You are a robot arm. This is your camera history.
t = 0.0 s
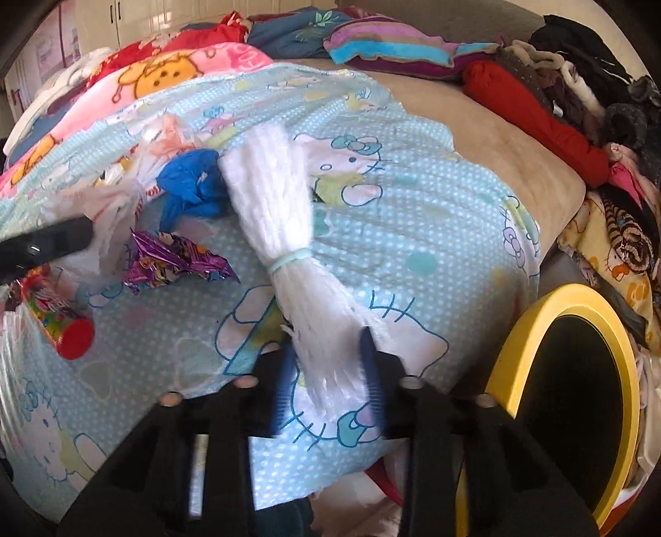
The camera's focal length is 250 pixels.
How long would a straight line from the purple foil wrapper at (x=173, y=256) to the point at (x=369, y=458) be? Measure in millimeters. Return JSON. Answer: {"answer_mm": 161}
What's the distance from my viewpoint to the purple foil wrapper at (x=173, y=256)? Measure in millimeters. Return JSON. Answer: {"answer_mm": 112}
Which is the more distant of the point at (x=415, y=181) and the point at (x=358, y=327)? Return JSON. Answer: {"answer": "point at (x=415, y=181)"}
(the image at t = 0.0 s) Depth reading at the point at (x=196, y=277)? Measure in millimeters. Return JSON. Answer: {"answer_mm": 137}
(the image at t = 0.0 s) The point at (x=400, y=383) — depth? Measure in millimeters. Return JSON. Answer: {"answer_mm": 76}
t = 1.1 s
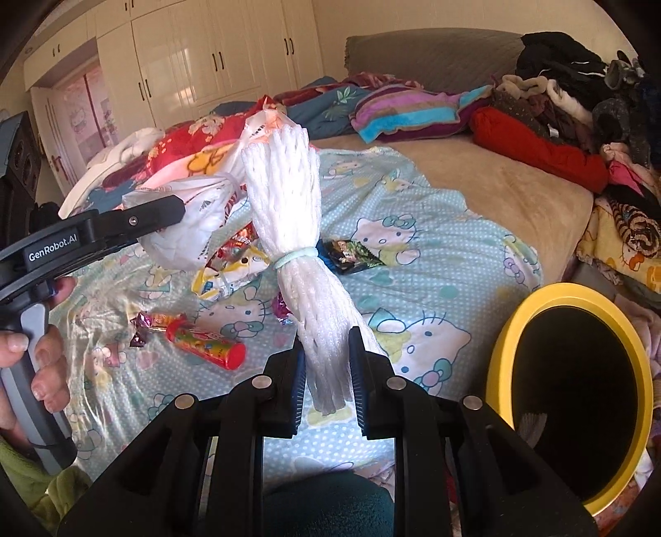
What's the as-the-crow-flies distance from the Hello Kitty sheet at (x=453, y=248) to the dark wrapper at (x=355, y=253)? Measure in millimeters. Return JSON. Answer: {"answer_mm": 129}
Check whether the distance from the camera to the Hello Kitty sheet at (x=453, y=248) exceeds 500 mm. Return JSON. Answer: {"answer": false}
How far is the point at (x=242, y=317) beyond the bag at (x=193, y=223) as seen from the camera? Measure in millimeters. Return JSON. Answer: {"answer_mm": 124}
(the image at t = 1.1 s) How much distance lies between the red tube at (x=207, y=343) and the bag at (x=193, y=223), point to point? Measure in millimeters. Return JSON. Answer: {"answer_mm": 124}
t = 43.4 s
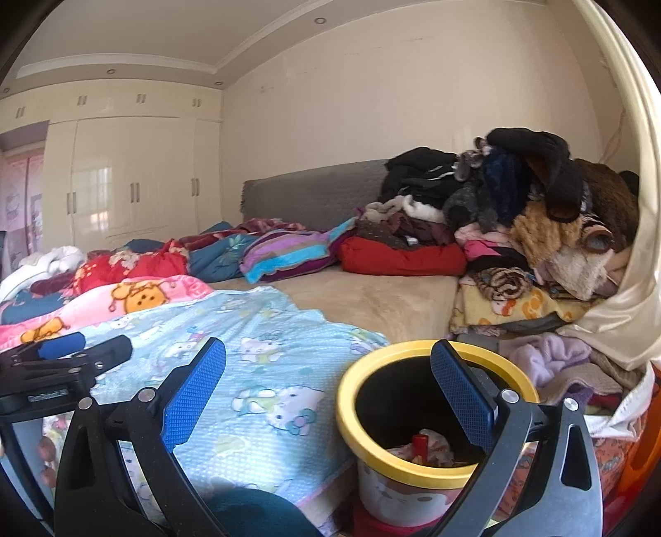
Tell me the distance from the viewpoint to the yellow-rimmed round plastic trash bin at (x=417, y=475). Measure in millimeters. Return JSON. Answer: {"answer_mm": 160}
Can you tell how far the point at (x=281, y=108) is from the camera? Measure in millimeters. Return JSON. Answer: {"answer_mm": 2216}
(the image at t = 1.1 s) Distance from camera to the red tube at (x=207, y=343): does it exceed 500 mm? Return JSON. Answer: {"answer": false}
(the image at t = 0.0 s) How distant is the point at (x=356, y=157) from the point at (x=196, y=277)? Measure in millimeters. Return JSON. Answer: {"answer_mm": 170}
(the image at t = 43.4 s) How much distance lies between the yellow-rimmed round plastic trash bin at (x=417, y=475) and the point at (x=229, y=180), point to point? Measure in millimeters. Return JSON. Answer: {"answer_mm": 3329}
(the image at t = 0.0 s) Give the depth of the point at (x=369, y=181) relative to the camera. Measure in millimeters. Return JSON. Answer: {"answer_mm": 199}
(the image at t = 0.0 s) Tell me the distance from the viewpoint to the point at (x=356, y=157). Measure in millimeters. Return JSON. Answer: {"answer_mm": 216}
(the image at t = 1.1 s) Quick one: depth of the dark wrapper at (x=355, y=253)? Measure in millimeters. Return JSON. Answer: {"answer_mm": 306}
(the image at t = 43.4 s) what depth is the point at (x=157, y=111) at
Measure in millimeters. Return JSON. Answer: {"answer_mm": 2067}
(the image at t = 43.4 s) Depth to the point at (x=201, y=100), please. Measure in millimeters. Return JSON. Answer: {"answer_mm": 2476}
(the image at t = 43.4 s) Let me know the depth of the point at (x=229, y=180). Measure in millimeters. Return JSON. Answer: {"answer_mm": 2906}
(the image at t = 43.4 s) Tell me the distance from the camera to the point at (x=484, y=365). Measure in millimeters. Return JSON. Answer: {"answer_mm": 331}
